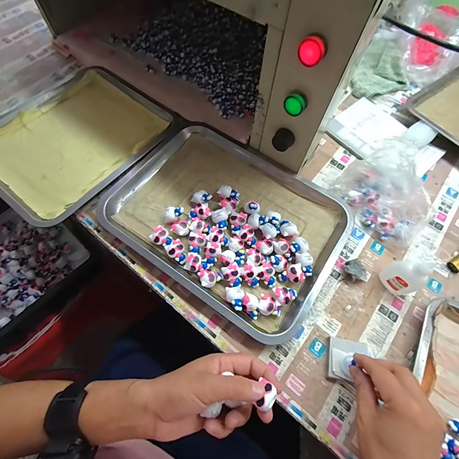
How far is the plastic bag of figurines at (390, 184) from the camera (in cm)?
40.2
